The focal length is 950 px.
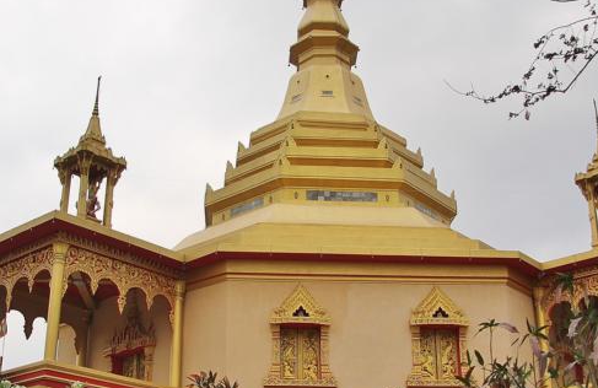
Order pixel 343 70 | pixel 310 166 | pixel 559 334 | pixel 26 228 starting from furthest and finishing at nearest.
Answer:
pixel 343 70, pixel 310 166, pixel 26 228, pixel 559 334

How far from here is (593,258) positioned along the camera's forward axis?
1854 cm

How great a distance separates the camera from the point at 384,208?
2098cm

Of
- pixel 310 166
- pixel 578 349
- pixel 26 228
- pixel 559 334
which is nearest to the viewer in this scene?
pixel 578 349

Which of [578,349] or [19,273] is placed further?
[19,273]

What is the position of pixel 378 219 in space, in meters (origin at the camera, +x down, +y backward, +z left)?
(0.54, -20.23, -1.70)

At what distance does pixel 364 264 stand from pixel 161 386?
456 cm

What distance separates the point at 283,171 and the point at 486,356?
6278 mm

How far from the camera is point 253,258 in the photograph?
18.3 metres

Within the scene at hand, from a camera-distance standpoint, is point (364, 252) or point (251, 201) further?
point (251, 201)

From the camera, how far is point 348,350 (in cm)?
1796

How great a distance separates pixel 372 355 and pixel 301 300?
1.72 metres

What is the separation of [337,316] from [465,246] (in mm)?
3013

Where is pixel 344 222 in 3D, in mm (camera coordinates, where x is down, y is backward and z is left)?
(608, -19910, -953)

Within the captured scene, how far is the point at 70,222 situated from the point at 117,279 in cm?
149

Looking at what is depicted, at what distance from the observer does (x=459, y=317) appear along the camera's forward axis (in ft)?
59.4

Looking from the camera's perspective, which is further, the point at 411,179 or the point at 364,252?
the point at 411,179

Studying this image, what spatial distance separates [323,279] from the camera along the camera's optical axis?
18.4m

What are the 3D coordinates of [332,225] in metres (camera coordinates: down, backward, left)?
(0.64, -19.30, -0.67)

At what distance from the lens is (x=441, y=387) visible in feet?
57.8

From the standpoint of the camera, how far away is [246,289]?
18.2 meters

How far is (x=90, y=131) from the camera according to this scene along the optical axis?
69.5ft

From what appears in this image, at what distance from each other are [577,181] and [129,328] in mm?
10690
